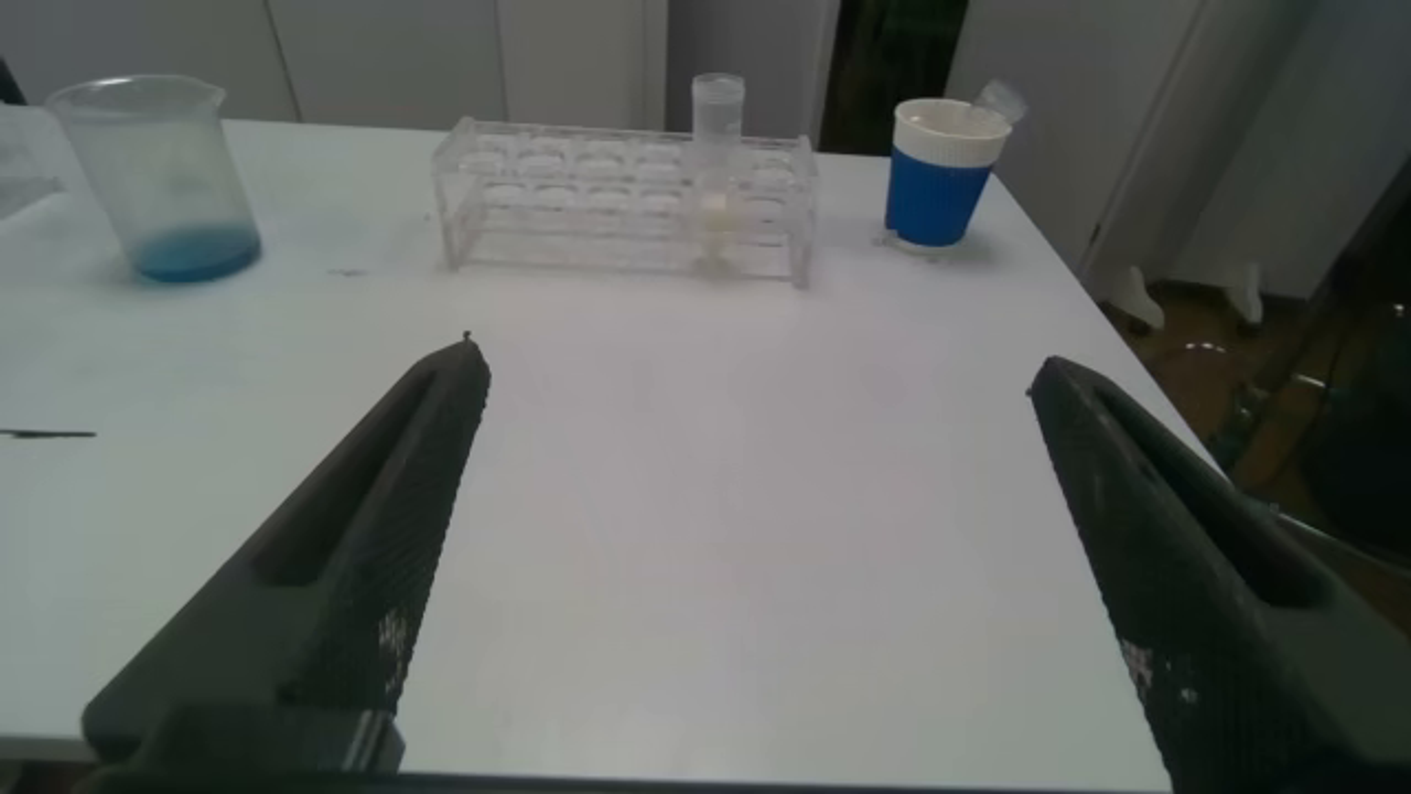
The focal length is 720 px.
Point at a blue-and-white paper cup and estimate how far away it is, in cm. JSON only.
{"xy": [953, 133], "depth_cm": 49.8}
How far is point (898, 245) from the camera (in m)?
0.526
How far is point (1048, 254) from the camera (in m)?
0.528
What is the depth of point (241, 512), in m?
0.311
